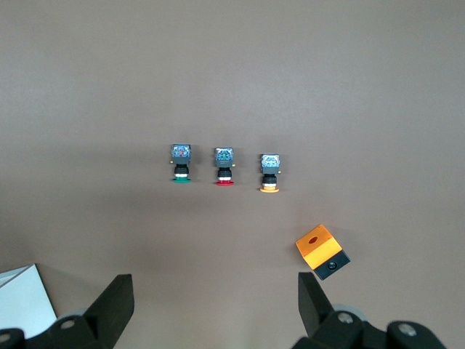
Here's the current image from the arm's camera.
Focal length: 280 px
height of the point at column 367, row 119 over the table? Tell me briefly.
The point at column 367, row 119 is 0.0 centimetres above the table.
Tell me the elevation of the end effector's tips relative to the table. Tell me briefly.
The fingertips are 43.1 centimetres off the table.
